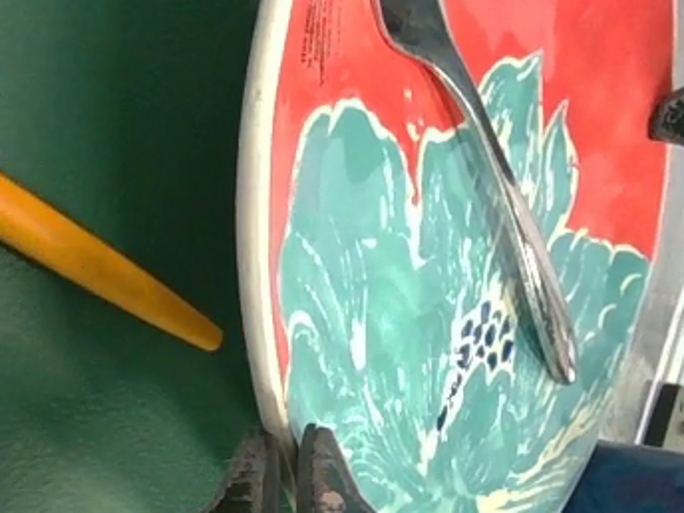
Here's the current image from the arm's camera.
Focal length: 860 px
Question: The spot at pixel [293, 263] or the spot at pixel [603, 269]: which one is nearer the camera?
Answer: spot at pixel [293, 263]

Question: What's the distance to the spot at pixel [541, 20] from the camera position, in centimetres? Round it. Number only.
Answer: 24

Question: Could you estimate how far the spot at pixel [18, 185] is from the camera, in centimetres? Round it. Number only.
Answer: 13

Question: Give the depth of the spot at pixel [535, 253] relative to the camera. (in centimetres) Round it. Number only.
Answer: 25

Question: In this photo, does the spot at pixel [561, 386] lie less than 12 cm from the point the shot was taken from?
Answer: No

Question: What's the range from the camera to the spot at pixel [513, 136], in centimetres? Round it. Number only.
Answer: 24

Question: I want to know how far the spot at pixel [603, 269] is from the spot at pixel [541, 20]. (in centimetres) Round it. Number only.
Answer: 9

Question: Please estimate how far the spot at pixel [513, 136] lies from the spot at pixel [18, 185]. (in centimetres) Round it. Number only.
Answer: 15

